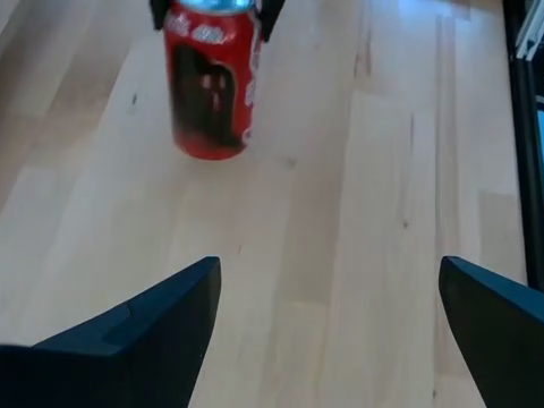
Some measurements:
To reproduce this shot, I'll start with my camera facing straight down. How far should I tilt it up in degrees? 21
